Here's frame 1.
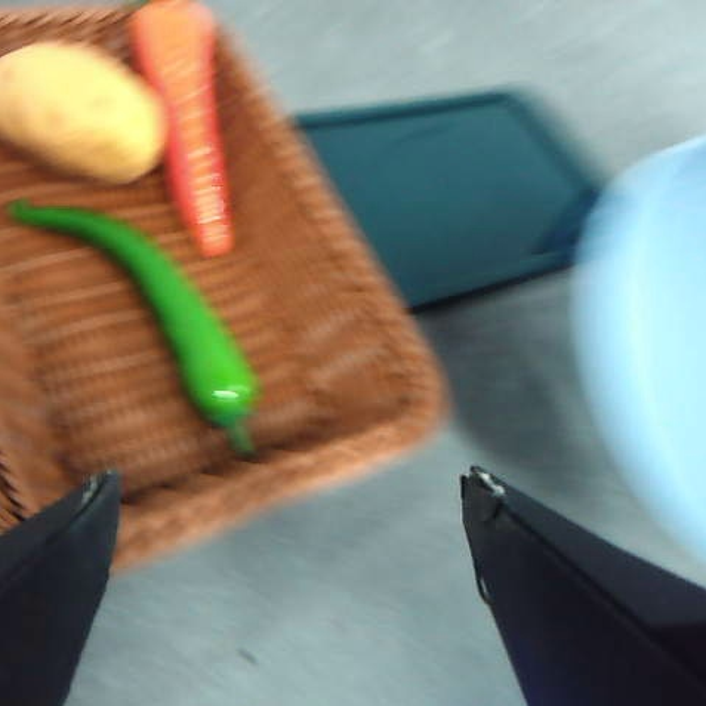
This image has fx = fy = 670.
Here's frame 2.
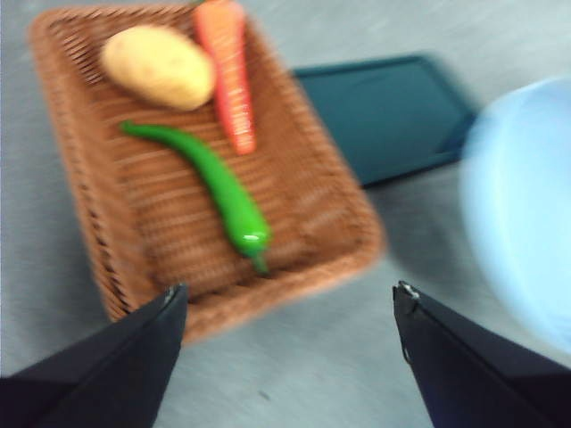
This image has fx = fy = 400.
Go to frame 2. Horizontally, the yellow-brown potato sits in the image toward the left.
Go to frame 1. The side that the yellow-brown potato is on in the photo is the left.
